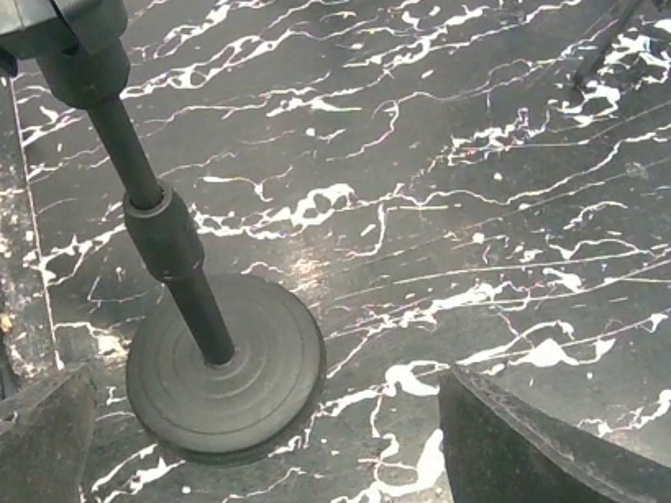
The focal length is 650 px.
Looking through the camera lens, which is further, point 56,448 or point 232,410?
point 232,410

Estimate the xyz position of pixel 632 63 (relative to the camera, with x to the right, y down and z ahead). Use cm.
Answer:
(20.0, -12.7, 46.6)

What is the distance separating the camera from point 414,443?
323 mm

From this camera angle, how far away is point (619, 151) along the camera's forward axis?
423mm

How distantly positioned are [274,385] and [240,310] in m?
0.051

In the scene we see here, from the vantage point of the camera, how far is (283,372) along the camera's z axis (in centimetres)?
33.4

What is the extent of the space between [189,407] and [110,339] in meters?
0.074

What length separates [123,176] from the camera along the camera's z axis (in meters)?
0.210

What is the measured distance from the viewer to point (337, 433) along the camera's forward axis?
32.7 centimetres

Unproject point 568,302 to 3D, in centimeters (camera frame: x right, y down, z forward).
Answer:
(12.7, 2.8, 36.5)

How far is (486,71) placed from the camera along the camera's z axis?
18.49 inches

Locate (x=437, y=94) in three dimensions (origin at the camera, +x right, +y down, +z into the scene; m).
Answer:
(0.069, -0.108, 0.460)

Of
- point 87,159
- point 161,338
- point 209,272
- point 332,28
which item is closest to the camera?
point 161,338

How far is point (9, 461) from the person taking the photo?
96 millimetres

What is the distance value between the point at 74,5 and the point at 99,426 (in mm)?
267

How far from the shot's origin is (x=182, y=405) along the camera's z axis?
1.070 feet

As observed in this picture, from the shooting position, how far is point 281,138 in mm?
445

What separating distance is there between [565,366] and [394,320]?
0.091 metres

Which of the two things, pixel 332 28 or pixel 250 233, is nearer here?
pixel 250 233

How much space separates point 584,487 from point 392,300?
287 millimetres

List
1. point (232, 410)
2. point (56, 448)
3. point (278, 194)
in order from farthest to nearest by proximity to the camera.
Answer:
point (278, 194) > point (232, 410) > point (56, 448)

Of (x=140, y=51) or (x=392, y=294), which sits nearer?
(x=392, y=294)

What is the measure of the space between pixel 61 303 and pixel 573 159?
1.082 feet
